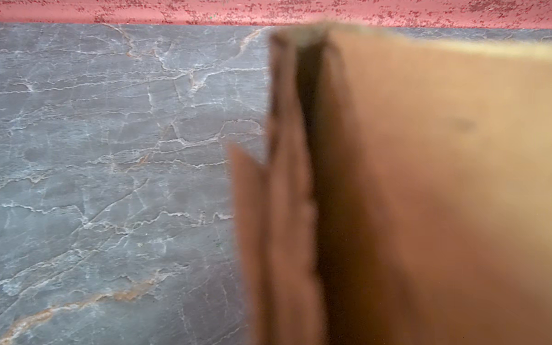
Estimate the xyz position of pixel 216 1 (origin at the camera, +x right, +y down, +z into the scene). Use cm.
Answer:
(-6.3, -16.8, 33.2)

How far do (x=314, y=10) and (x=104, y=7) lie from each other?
0.225 m

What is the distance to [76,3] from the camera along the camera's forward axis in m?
0.328

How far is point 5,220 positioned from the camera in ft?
0.622

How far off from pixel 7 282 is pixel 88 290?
47 mm

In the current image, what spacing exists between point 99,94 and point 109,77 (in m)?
0.020

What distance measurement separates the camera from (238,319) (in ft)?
0.536

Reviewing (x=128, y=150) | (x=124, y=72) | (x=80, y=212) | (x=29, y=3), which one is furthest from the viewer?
(x=29, y=3)

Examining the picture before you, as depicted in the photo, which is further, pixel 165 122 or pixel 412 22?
pixel 412 22

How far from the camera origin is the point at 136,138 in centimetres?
23.2

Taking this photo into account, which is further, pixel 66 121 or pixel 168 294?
pixel 66 121

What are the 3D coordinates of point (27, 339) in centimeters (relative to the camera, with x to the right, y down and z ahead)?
(-12.9, 8.1, 15.3)

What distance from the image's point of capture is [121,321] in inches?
6.31

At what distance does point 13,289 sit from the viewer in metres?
0.167

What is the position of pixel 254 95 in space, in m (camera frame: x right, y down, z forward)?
(-0.019, -0.060, 0.263)

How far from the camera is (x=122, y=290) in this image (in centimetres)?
16.9

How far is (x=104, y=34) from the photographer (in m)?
0.302

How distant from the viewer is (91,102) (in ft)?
0.824

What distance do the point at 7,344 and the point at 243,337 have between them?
121mm

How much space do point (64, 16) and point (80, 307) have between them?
310mm

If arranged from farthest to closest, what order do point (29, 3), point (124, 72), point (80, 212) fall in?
point (29, 3), point (124, 72), point (80, 212)

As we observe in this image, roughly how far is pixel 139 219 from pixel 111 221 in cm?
1.7

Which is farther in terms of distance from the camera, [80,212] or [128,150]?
[128,150]
